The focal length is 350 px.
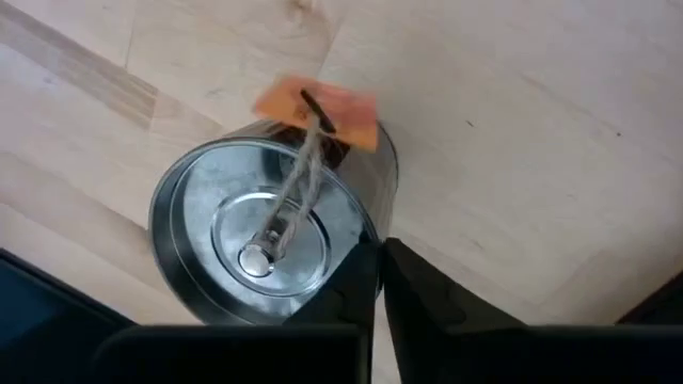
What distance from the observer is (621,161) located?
13.5 cm

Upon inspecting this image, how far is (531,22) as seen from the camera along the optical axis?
121 millimetres

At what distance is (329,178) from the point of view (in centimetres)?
9.5

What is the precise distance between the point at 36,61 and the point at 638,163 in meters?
0.250

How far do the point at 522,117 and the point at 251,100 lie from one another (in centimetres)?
10.8

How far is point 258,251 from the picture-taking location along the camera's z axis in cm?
9.6

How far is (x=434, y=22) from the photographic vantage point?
0.407 ft

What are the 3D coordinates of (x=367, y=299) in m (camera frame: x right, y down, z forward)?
(0.004, 0.020, 0.067)

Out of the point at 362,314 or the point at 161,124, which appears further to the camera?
the point at 161,124

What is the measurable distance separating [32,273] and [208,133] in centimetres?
14.0

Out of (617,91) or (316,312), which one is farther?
(617,91)

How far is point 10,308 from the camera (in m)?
0.200

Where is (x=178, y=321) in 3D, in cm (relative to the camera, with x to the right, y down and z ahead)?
(-9.3, 7.1, 19.2)

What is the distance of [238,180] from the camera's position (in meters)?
0.102

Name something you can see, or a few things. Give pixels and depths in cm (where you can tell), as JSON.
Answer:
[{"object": "tin", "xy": [271, 230], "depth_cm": 10.0}, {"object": "orange tag", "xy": [319, 112]}]

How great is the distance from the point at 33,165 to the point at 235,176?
0.436 feet

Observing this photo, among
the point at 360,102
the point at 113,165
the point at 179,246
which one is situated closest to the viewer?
the point at 179,246

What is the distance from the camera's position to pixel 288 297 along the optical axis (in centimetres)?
11.1
